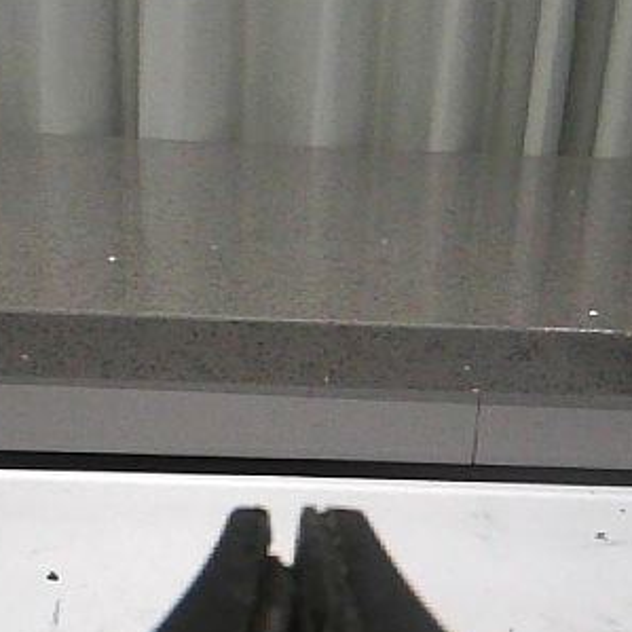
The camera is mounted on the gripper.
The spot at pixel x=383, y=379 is 6.0cm above the table.
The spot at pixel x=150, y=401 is 4.1cm above the table.
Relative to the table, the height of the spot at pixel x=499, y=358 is 7.6cm.
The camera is 26.8cm above the table.
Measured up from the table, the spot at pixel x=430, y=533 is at 0.0cm.
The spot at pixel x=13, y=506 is 0.0cm above the table.
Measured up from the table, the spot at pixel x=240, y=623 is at 21.4cm.
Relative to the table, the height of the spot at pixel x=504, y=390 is 5.6cm.
